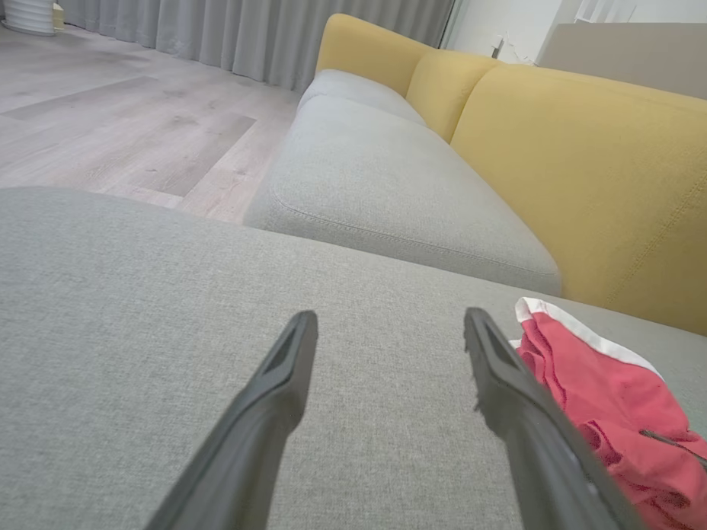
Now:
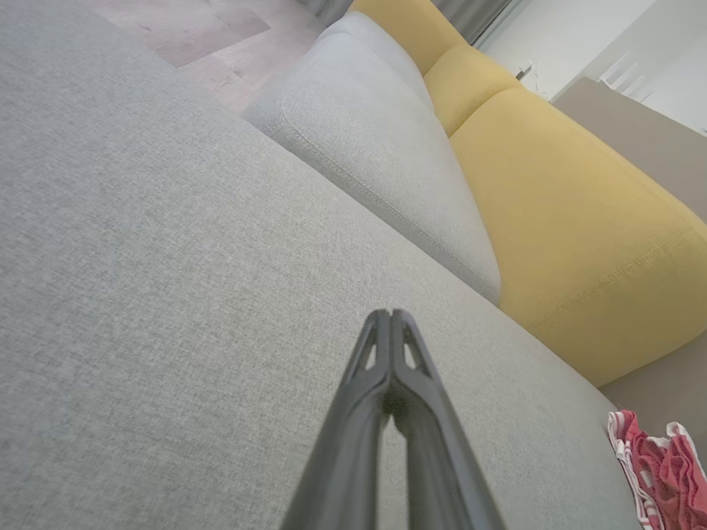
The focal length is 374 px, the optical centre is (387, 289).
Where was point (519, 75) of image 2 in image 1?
[494, 53]
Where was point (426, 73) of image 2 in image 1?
[406, 93]
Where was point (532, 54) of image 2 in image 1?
[500, 27]
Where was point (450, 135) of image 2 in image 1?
[450, 141]
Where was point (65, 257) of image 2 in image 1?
[80, 458]
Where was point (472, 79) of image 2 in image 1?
[450, 79]
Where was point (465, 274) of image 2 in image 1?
[514, 274]
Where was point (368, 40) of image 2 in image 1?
[340, 91]
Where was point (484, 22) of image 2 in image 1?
[441, 21]
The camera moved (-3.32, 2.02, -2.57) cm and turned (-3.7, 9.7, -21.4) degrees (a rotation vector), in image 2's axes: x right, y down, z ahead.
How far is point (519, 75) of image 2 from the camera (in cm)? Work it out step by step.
In image 1: (494, 53)
Lens distortion: small
Corrected for the turn = (494, 53) rotated by (3.7, -9.7, 21.4) degrees = (513, 76)
Parallax in x = 513 - 519 = -6 px, too small to triangulate
Depth by eye ≈ 214.1 cm
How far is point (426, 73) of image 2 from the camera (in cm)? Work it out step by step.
In image 1: (406, 93)
Lens distortion: small
Corrected for the turn = (406, 93) rotated by (3.7, -9.7, 21.4) degrees = (420, 73)
Parallax in x = 420 - 426 = -6 px, too small to triangulate
Depth by eye ≈ 250.1 cm
